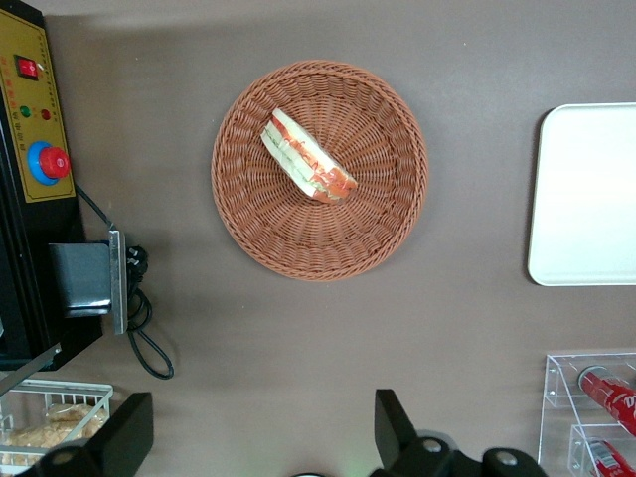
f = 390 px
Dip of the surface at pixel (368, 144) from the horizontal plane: 2 deg
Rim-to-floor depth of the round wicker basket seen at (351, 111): 4.4 cm
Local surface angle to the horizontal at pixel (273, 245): 51 deg
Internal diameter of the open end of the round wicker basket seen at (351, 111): 27.5 cm
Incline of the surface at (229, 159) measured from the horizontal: 55 deg
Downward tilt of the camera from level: 78 deg
